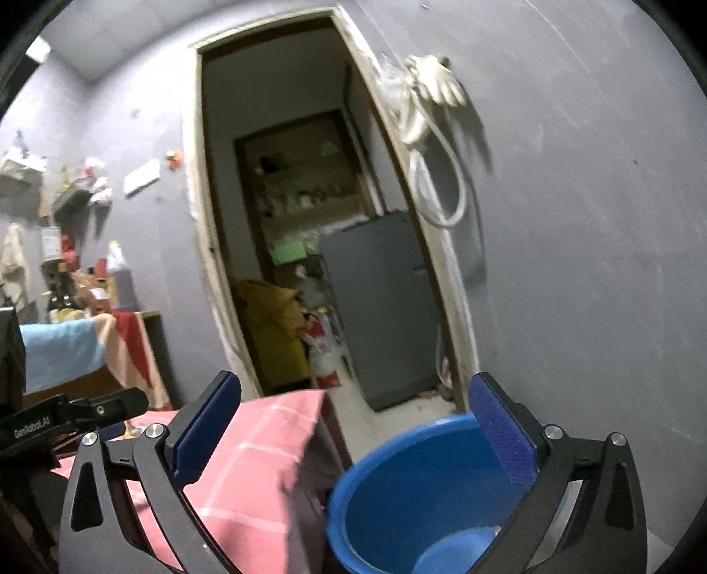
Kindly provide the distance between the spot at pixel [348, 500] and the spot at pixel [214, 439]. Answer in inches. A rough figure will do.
11
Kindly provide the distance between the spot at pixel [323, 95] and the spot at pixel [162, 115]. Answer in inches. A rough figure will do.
58
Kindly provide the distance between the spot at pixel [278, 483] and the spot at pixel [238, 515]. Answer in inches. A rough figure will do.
2
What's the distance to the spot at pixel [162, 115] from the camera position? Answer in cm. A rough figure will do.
72
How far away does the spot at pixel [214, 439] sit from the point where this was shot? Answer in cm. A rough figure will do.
8
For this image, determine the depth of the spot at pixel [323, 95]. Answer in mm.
1764
